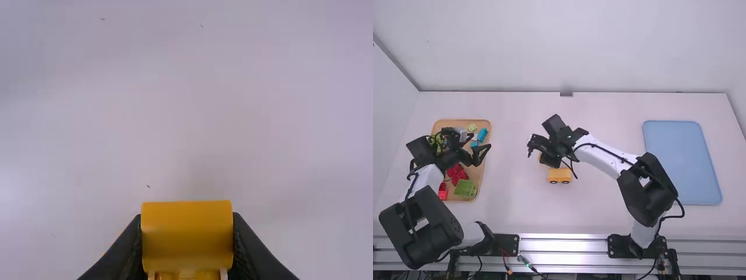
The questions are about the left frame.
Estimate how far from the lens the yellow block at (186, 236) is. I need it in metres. 0.076m
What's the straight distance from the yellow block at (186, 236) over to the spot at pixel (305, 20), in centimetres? 22.7cm
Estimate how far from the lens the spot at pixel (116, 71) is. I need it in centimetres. 21.1cm
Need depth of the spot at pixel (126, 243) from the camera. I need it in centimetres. 6.8cm
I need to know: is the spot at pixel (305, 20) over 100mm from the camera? yes
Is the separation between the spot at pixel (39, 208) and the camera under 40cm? yes
